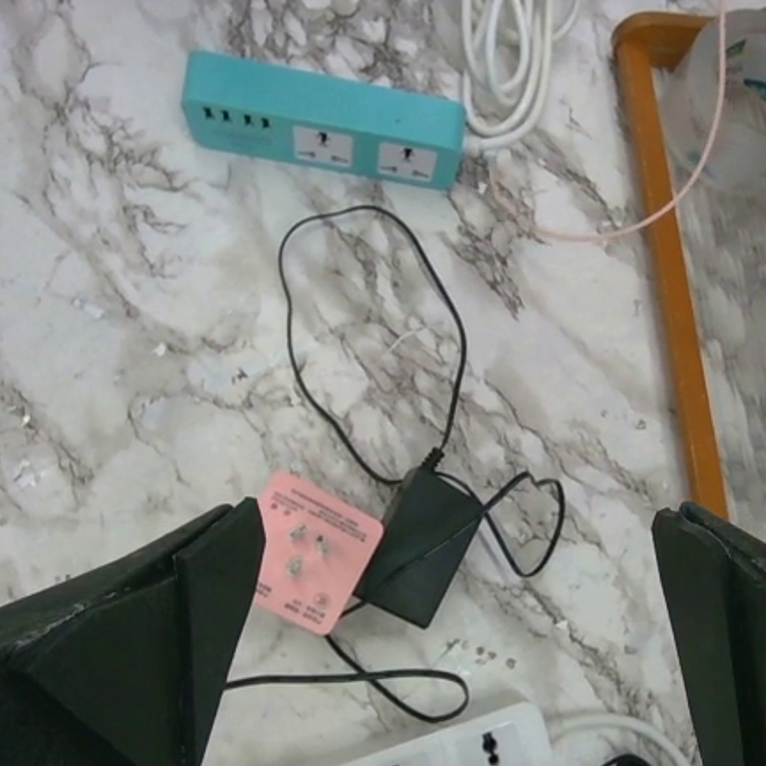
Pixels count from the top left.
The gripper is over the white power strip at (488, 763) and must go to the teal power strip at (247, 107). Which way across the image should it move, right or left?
left
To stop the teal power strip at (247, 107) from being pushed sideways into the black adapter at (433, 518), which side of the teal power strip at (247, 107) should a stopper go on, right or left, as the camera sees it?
right
